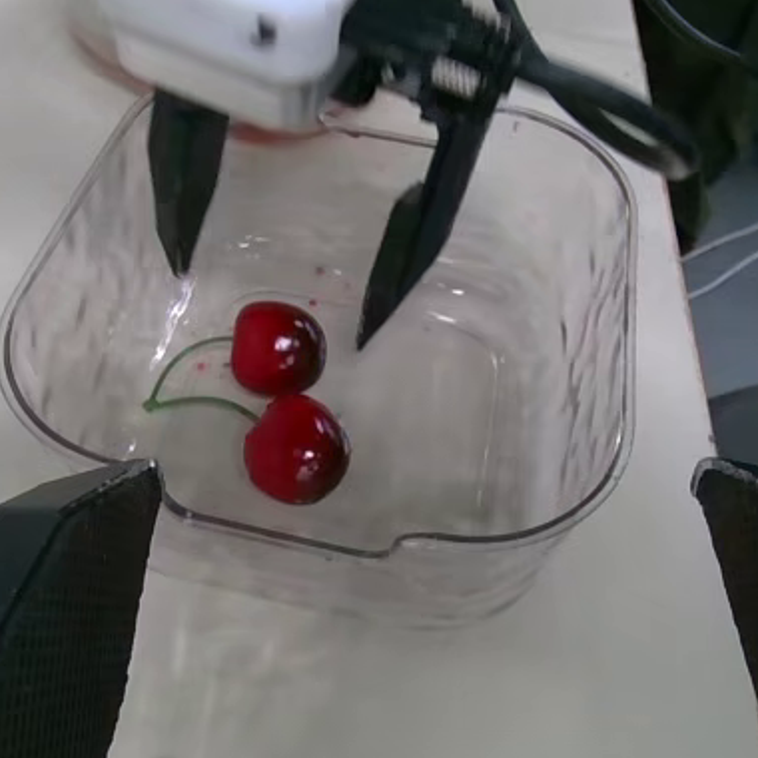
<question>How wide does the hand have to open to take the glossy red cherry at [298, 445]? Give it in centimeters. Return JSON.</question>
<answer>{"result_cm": 2.9}</answer>
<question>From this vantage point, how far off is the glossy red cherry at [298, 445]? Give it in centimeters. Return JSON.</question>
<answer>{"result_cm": 22.5}</answer>
